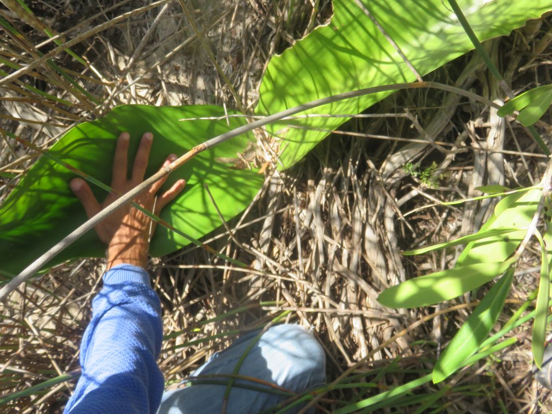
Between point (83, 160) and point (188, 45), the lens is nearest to point (83, 160).
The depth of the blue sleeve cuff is 36.1 in.
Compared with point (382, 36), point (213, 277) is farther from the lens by 8.2 in.
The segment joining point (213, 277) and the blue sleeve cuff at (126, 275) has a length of 6.3 in.
